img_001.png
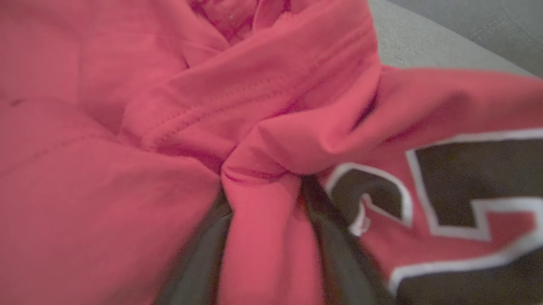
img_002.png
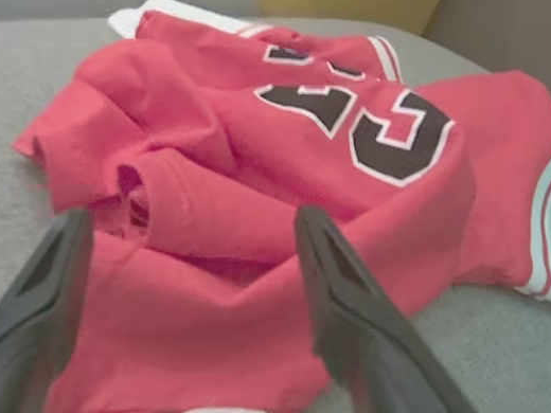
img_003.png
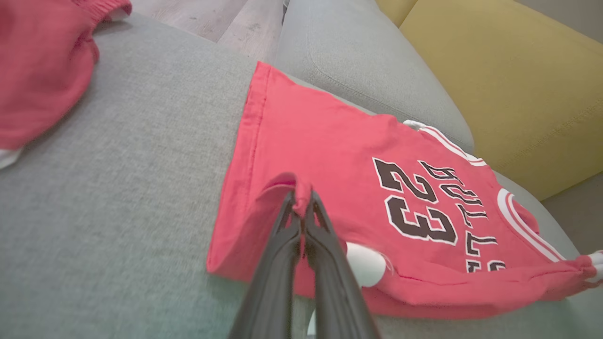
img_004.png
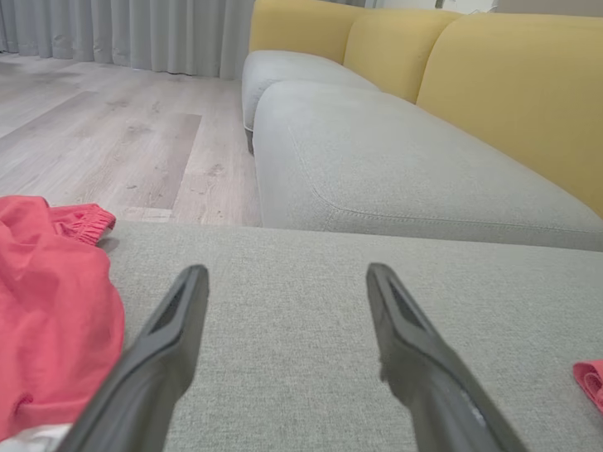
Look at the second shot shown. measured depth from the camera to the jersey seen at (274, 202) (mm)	190
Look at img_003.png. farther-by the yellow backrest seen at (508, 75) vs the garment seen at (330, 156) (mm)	434
